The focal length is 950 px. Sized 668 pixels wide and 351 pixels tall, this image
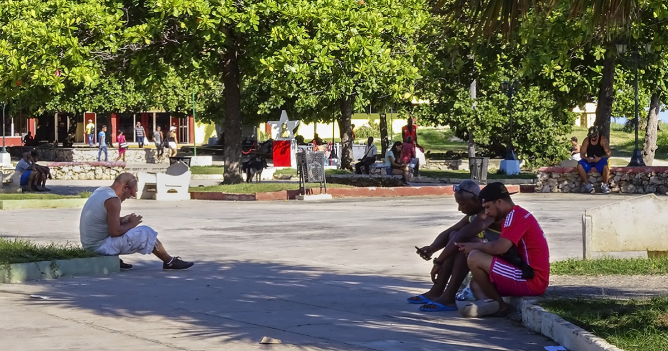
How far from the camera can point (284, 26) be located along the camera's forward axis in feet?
67.7

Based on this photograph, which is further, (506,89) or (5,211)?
(506,89)

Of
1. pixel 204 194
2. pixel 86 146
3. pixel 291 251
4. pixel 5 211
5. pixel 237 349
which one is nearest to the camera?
pixel 237 349

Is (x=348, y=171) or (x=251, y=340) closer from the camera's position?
(x=251, y=340)

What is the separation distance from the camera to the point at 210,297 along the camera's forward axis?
27.6ft

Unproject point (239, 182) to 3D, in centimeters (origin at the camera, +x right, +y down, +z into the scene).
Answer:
(-239, 18, 2408)

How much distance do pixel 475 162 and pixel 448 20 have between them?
1798 cm

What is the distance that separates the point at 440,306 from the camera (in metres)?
7.75

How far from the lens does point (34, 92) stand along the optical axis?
21.1 meters

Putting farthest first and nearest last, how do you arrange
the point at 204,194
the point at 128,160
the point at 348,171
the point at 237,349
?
the point at 128,160 > the point at 348,171 > the point at 204,194 > the point at 237,349

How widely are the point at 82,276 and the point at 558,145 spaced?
29.7m

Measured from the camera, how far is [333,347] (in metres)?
6.23

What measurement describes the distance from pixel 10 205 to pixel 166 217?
11.8ft

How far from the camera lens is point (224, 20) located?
1981cm

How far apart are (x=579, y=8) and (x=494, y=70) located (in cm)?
1664

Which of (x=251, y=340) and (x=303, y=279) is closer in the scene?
(x=251, y=340)

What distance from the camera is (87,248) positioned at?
10047 millimetres

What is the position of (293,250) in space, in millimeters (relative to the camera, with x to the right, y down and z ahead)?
(-525, 961, 12180)

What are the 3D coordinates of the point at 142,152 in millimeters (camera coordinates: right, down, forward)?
(-9237, -1116, 45844)

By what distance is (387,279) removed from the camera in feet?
31.8

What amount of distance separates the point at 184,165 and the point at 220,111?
27.1 metres

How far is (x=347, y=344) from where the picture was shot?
638cm

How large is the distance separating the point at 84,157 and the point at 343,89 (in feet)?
55.4
